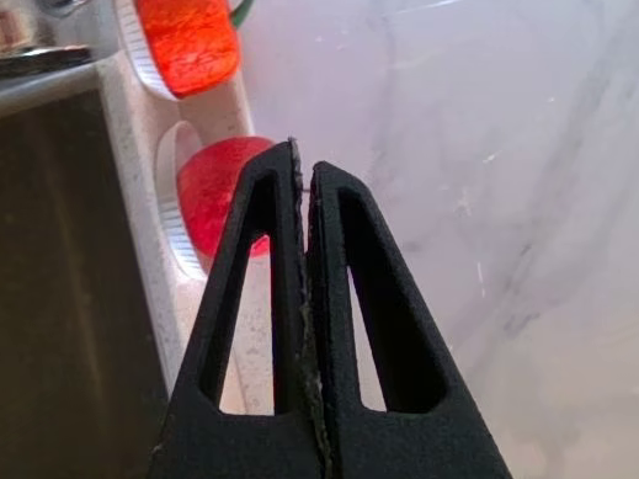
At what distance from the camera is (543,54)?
54.2 cm

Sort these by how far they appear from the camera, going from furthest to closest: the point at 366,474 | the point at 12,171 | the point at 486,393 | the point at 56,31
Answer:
the point at 486,393
the point at 12,171
the point at 56,31
the point at 366,474

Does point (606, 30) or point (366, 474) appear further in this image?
point (606, 30)

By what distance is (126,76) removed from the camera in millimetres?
459

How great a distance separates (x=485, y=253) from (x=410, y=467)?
0.495m

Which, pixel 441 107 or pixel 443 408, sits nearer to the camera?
pixel 443 408

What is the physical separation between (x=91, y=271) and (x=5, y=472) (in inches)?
5.52

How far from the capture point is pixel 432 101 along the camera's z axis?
0.555m

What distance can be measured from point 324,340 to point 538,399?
513 millimetres

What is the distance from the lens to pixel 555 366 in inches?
22.59

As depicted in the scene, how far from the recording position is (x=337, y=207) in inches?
4.59

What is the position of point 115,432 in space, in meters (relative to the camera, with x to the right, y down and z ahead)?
(-0.122, 0.115, 0.473)

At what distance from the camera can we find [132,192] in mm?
456

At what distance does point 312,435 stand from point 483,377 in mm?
515

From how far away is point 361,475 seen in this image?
0.266 feet

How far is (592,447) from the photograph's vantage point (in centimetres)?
57.9

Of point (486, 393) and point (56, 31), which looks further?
point (486, 393)

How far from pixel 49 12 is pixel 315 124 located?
39.1 centimetres

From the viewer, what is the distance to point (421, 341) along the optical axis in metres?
0.099

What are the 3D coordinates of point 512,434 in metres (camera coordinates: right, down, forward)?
(0.133, 0.135, 0.586)

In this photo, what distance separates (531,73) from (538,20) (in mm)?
34

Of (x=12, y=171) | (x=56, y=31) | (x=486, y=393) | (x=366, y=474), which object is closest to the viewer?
(x=366, y=474)

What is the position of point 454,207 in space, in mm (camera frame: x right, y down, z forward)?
(91, -22, 564)
